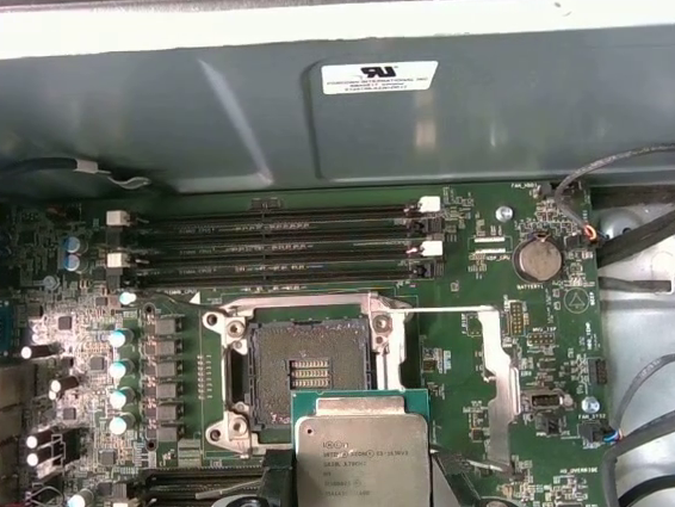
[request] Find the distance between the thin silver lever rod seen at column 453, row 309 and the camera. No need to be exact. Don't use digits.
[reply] Twenty-three centimetres
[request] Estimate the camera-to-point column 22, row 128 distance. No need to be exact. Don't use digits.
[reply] Sixteen centimetres
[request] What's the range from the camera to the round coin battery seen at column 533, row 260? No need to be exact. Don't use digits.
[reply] Twenty-three centimetres
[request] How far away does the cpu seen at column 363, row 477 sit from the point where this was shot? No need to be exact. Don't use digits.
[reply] Fourteen centimetres
